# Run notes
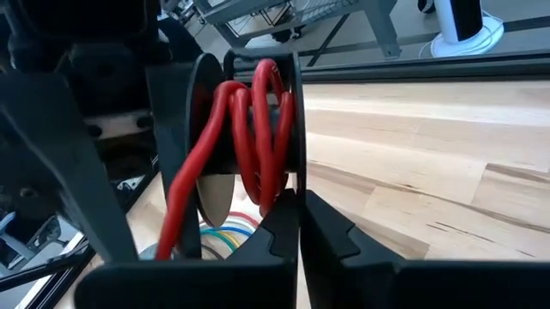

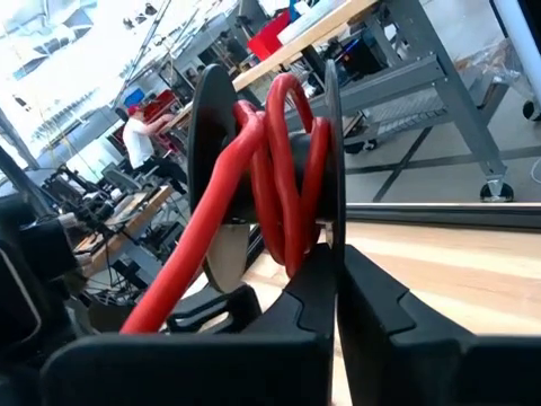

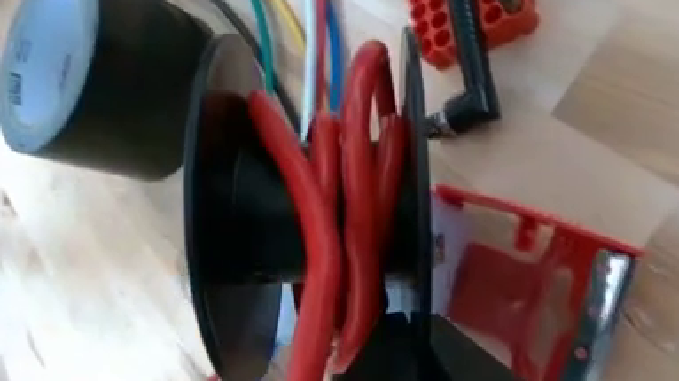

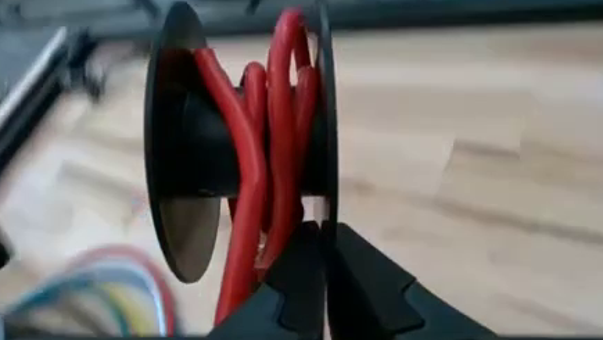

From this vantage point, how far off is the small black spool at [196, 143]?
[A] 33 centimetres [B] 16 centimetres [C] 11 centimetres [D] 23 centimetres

C

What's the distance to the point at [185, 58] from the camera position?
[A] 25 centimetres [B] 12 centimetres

B

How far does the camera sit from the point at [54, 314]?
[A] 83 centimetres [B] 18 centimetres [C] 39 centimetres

C

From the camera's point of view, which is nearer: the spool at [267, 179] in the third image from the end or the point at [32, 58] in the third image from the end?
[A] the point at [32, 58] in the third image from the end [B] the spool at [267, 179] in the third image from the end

B

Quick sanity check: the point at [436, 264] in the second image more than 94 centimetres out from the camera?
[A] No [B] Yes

A

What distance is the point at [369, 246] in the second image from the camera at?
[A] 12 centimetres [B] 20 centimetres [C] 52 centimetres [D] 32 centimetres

C

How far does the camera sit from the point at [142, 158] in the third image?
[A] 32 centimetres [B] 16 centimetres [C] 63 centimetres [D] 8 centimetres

A

